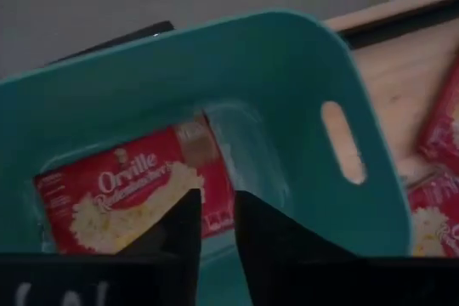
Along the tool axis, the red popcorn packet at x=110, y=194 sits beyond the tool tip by 12.6cm.
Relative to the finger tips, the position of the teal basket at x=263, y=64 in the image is higher.
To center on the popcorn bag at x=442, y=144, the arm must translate right.
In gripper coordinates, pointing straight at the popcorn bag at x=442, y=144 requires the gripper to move down.
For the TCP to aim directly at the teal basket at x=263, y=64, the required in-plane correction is 4.2cm right and 5.0cm up.
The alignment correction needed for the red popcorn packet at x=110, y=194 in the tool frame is 8.8cm left and 6.3cm down.
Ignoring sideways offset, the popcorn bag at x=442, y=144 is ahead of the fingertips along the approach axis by 17.7cm.
